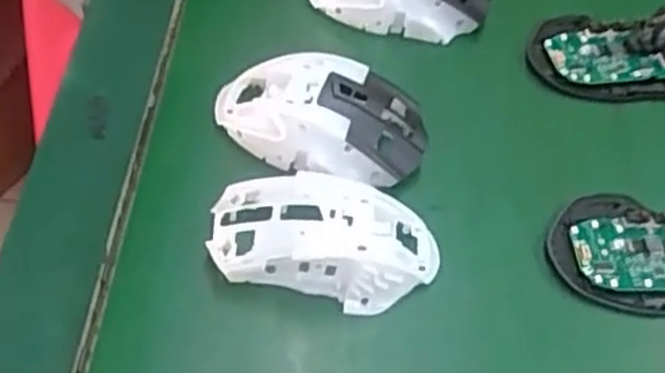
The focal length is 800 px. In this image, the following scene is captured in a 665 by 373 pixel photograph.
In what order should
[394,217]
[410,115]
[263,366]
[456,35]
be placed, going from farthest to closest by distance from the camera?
[456,35], [410,115], [394,217], [263,366]

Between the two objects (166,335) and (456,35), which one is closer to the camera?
(166,335)

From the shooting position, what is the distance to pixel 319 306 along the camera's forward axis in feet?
1.281

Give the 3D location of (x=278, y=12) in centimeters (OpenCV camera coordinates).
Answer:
(-3.6, -11.5, 53.8)

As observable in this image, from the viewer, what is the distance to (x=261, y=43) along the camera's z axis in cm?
53.1

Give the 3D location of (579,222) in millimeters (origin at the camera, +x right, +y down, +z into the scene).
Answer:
(134, 20, 435)

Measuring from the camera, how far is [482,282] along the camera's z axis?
1.351 feet

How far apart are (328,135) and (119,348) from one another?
0.498 feet

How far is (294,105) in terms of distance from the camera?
16.89 inches

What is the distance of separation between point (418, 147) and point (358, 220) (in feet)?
0.242

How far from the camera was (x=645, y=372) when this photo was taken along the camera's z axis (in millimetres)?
392

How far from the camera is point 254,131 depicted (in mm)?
434

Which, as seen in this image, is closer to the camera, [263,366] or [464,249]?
[263,366]

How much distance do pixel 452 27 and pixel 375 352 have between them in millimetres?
234

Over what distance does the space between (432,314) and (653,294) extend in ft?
0.394

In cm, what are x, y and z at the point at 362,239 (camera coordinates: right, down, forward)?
(1.4, 2.5, 38.1)

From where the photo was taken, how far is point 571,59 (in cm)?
51.5

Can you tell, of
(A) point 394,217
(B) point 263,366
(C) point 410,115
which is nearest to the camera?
(B) point 263,366

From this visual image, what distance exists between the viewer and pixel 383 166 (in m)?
0.432

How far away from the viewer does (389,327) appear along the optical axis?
0.390 metres

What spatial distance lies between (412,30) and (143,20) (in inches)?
6.55

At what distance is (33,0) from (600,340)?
82.5 cm

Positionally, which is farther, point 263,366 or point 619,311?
point 619,311
